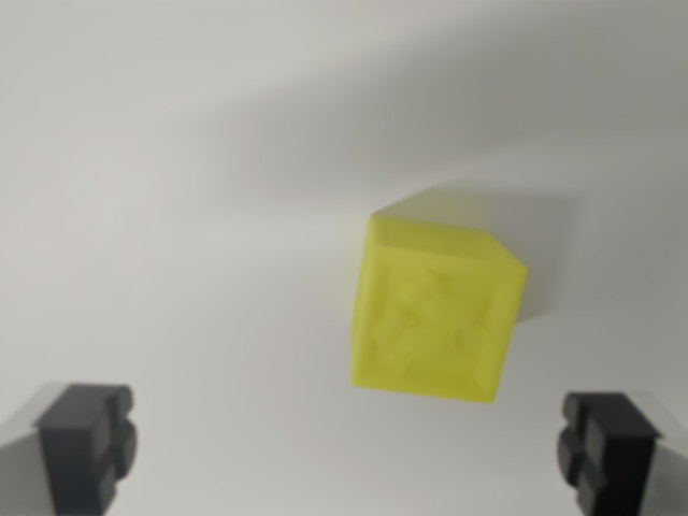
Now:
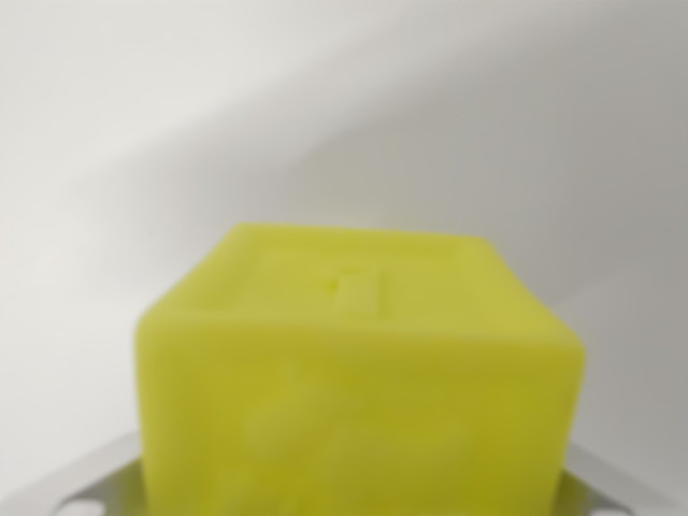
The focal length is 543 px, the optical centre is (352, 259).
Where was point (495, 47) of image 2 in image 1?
[531, 139]
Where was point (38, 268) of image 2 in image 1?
[203, 253]
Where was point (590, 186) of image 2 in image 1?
[584, 234]
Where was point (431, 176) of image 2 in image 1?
[479, 217]
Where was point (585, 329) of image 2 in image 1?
[570, 329]
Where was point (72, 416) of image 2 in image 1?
[206, 358]
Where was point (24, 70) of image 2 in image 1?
[218, 122]
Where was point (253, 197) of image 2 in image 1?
[357, 219]
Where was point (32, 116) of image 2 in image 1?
[218, 152]
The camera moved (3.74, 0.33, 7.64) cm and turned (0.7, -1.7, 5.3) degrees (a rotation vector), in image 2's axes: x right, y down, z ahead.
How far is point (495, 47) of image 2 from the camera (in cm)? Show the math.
Same point in image 1: (531, 139)
Lens distortion: small
Without the rotation = (531, 139) rotated by (-0.7, 1.7, -5.3) degrees = (537, 128)
Disparity in y = 128 − 47 = 81 px
Pixels from centre = 128 − 259 = -131 px
Depth = (focal length × move down − pixels from centre × move ahead) ÷ disparity = (543 × 0.33 − (-131) × 7.64) ÷ 81 = (179.19 − (-1000.84)) ÷ 81 = 1180.03 ÷ 81 = 14.6 cm
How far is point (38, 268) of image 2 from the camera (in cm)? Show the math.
Same point in image 1: (203, 253)
Lens distortion: small
Without the rotation = (203, 253) rotated by (-0.7, 1.7, -5.3) degrees = (221, 273)
Disparity in x = 221 − 38 = 183 px
Pixels from centre = 221 − 352 = -131 px
Depth = (focal length × move right − pixels from centre × move ahead) ÷ disparity = (543 × 3.74 − (-131) × 7.64) ÷ 183 = (2030.82 − (-1000.84)) ÷ 183 = 3031.66 ÷ 183 = 16.6 cm
